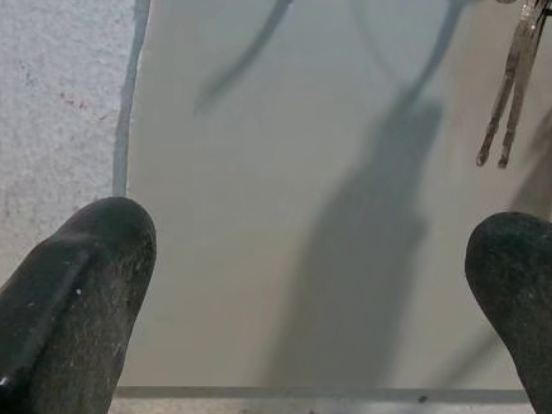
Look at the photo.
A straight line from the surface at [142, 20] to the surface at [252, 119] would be 4.6cm long.
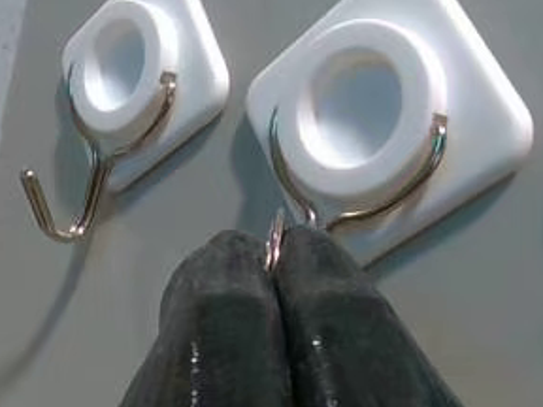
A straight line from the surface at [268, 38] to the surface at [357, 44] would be 2.4cm long.
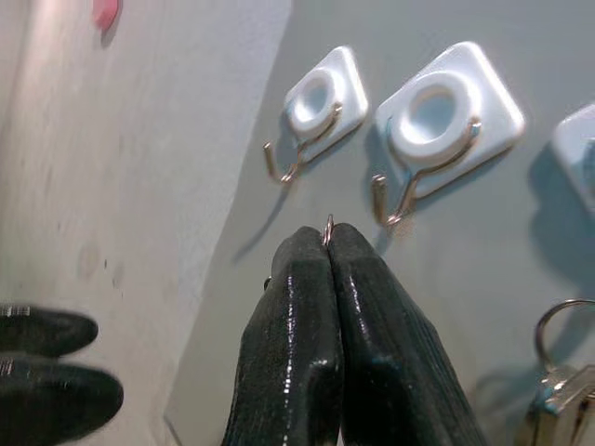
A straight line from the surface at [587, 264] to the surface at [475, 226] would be 2.8cm long.
